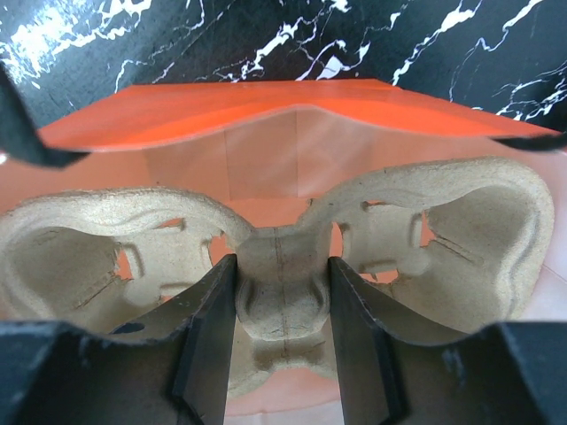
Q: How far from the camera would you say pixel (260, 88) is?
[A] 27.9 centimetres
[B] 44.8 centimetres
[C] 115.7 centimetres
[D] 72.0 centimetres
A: [A]
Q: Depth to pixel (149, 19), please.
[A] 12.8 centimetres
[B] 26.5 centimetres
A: [B]
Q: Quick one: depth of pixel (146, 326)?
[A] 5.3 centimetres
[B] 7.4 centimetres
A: [B]
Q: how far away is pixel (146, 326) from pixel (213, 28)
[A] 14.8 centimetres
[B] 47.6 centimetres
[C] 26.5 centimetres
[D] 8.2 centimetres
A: [C]
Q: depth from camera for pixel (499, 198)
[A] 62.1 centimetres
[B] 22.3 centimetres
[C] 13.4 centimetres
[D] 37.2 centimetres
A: [C]
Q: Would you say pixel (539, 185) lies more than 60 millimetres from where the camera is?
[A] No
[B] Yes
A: [B]
